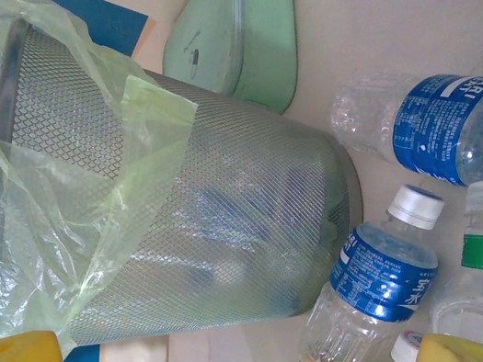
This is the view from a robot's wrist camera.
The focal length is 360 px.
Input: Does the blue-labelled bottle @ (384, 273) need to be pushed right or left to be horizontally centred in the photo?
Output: left
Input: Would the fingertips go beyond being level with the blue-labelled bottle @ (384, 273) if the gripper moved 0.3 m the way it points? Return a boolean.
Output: true
